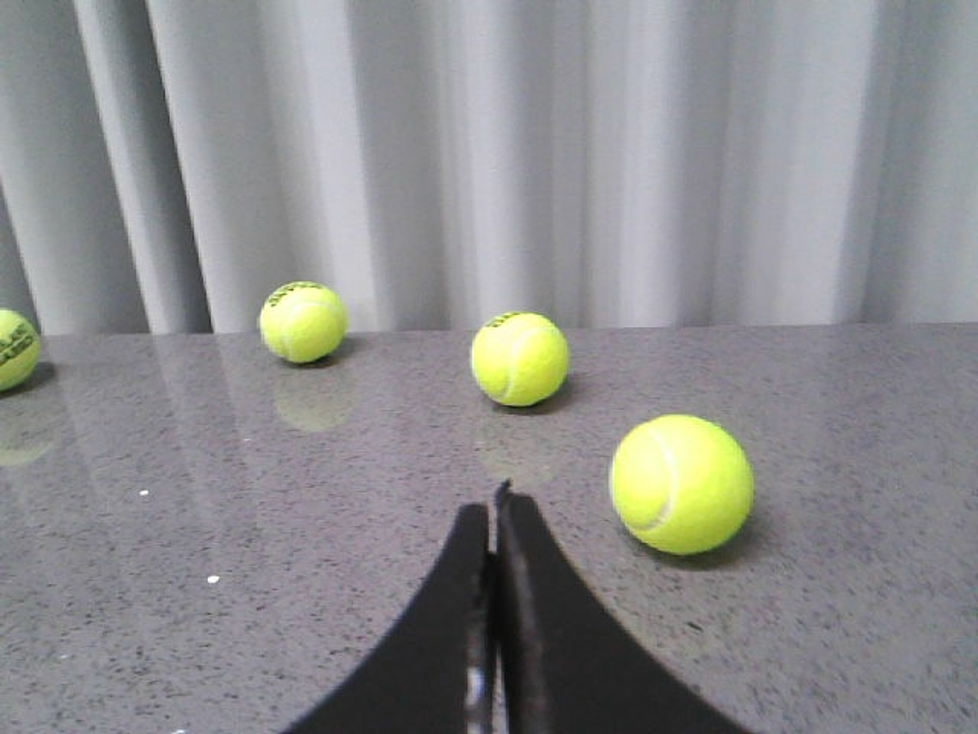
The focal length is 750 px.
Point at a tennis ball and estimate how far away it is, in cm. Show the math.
Pixel: (680, 480)
Edges: (610, 484), (752, 484)
Span in the image = 752 - 610 = 142 px
True span ≈ 6.6 cm
Distance = focal length · true span / span in the image = 750 · 6.6 / 142 = 34.9 cm
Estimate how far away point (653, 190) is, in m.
0.62
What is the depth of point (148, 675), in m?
0.32
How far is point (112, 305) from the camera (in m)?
0.75
